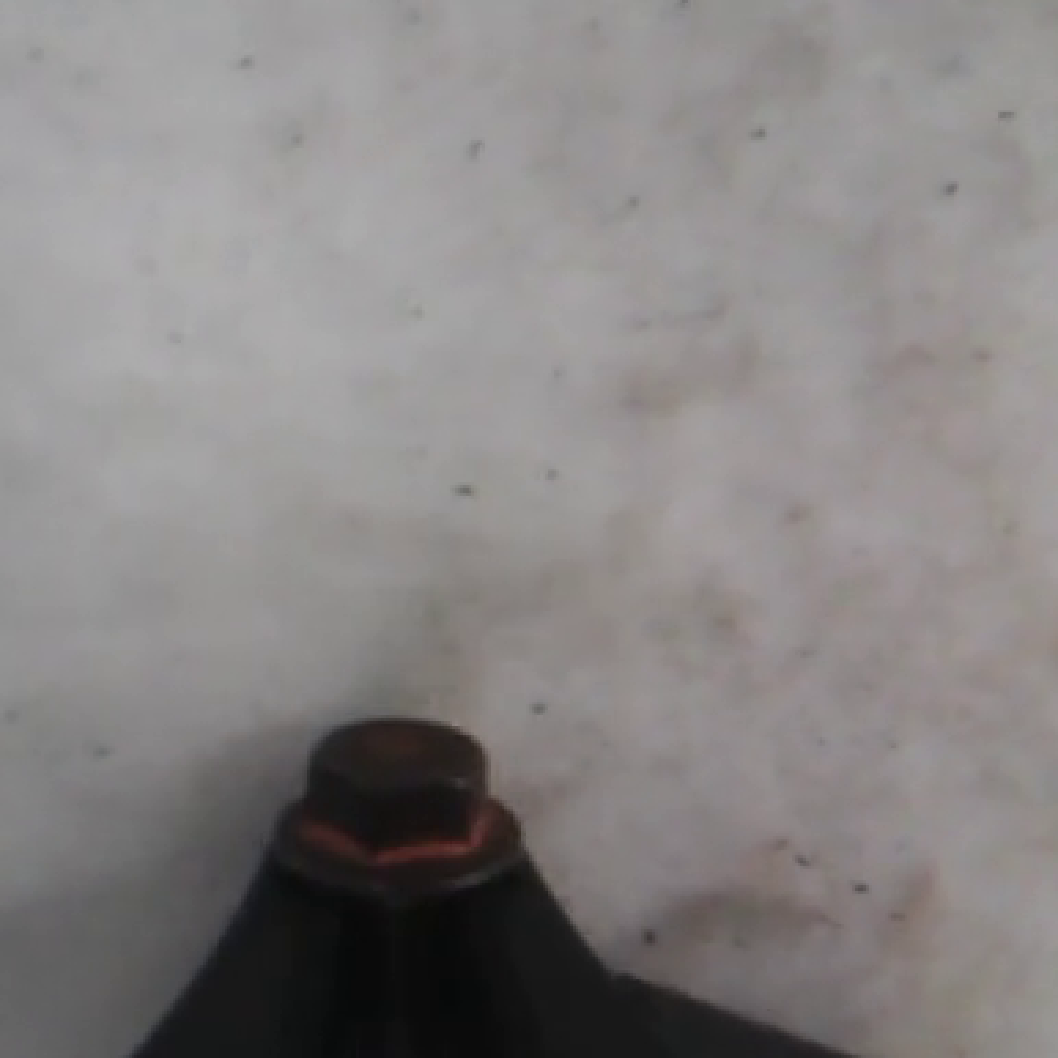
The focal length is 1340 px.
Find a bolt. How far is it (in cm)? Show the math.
Position in the image: (396, 801)
Opposite edges: (279, 834), (489, 792)
Apparent size = √((489 − 279)² + (834 − 792)²) = 214 px
Physical size ≈ 1.8 cm
Distance from the camera = focal length × physical size / apparent size = 1340 × 1.8 / 214 = 11.3 cm
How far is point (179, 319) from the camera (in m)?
0.11
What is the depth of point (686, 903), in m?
0.13
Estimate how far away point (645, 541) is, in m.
0.12
